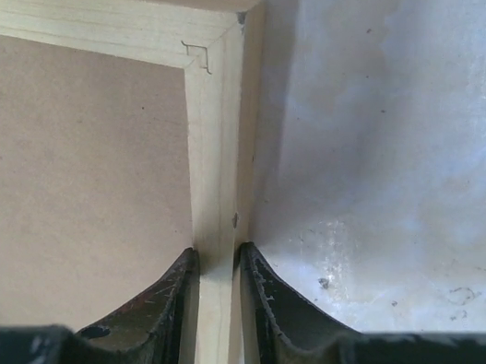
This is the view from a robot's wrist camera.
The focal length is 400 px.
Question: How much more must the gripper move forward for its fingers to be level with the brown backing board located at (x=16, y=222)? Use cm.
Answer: Approximately 3.0 cm.

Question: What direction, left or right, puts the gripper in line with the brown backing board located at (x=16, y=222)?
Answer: Left.

